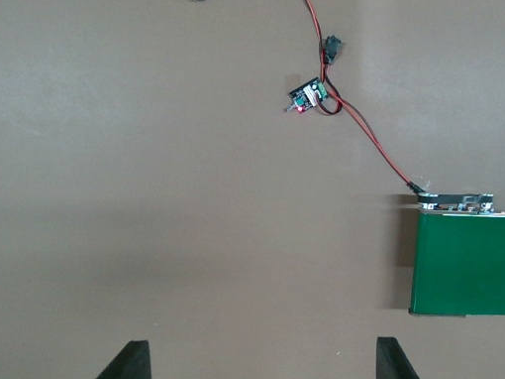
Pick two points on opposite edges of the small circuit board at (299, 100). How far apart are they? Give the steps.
Actual span ≈ 6.4 cm
Endpoints: (286, 108), (324, 87)
Span in the image = √((324 - 286)² + (108 - 87)²) = 43 px
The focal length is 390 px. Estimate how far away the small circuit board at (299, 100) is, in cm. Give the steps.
Depth = focal length · actual span / span in the image = 390 · 6.4 / 43 = 58.0 cm
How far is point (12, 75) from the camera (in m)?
0.560
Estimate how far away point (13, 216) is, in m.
0.590
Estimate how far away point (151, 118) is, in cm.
57.6
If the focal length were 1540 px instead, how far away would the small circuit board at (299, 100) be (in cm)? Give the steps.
Depth = focal length · actual span / span in the image = 1540 · 6.4 / 43 = 229.2 cm
